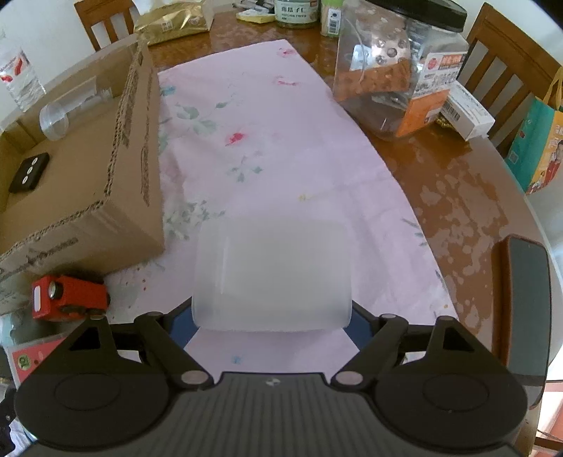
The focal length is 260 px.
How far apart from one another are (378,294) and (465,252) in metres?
0.091

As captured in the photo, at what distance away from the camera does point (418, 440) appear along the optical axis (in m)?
0.032

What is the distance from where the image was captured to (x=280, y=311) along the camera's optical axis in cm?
11.4

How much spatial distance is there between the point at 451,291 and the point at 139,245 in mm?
223

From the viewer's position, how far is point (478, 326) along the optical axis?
0.150m

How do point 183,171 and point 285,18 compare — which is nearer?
point 183,171

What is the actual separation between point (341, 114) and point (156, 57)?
0.315 meters

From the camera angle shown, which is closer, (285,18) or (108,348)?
(108,348)

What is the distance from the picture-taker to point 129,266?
17.8 cm

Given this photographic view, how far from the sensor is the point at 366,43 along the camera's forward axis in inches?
7.11

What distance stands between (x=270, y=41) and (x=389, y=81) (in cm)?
21.4

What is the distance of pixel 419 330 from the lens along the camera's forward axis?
0.267 feet

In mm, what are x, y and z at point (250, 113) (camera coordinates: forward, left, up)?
(233, 23, 125)

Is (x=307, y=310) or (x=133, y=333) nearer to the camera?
(x=133, y=333)

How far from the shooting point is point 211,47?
304mm

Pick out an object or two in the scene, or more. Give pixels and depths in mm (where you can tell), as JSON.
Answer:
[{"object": "cardboard box", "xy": [116, 197], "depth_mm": 117}, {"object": "frosted plastic container", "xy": [273, 274]}]

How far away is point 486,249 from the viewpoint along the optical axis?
17.3cm

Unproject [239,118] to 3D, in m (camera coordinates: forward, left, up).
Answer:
(0.230, 0.034, 0.117)
